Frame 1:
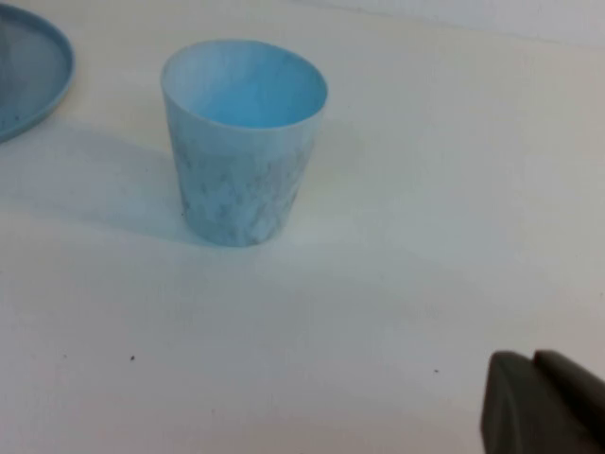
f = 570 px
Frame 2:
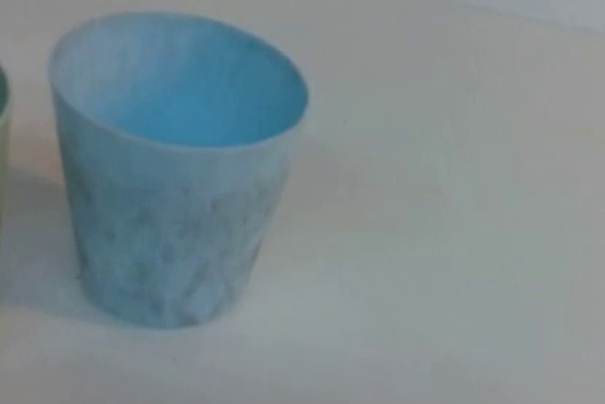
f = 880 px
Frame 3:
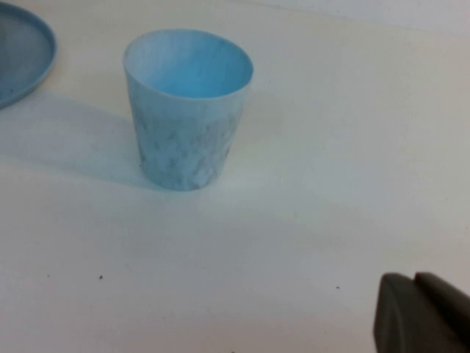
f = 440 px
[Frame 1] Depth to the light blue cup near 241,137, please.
0.235 metres
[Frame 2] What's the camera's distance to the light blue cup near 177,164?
0.238 metres
